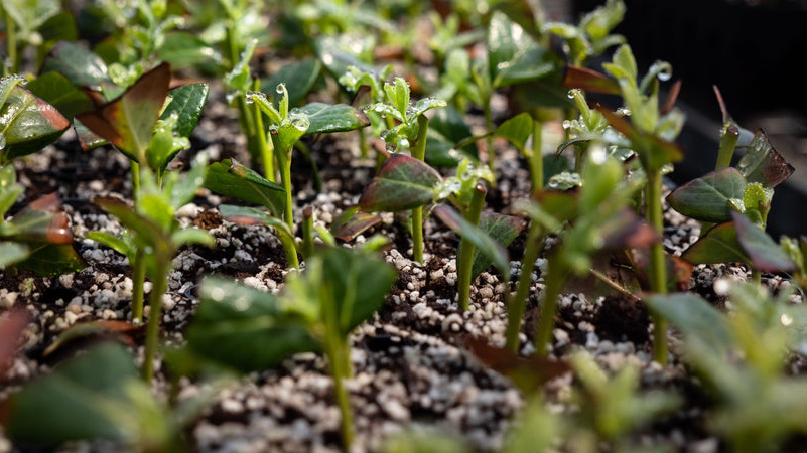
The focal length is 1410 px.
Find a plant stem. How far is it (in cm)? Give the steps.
Location: (658, 258)
Edge pixels: (654, 171), (662, 362)
Apparent size = sqrt((662 - 654)**2 + (362 - 171)**2) = 191 px
Actual size ~ 4.9 cm
Depth = focal length * actual size / apparent size = 1410 * 4.9 / 191 = 36.2 cm
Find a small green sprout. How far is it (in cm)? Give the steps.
Location: (155, 238)
Edge pixels: (145, 379), (165, 173)
Apparent size = sqrt((165 - 145)**2 + (379 - 173)**2) = 207 px
Actual size ~ 5.2 cm
Depth = focal length * actual size / apparent size = 1410 * 5.2 / 207 = 35.4 cm
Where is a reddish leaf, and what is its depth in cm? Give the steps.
Location: (132, 113)
Edge pixels: (108, 140), (169, 66)
Apparent size = sqrt((169 - 108)**2 + (140 - 66)**2) = 96 px
Actual size ~ 2.6 cm
Depth = focal length * actual size / apparent size = 1410 * 2.6 / 96 = 38.2 cm
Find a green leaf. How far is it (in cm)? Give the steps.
Location: (82, 402)
Edge pixels: (5, 424), (142, 384)
Apparent size = sqrt((142 - 5)**2 + (424 - 384)**2) = 143 px
Actual size ~ 3.1 cm
Depth = focal length * actual size / apparent size = 1410 * 3.1 / 143 = 30.6 cm
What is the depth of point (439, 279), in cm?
43.0
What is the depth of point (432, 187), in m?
0.381
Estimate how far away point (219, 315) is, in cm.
33.0
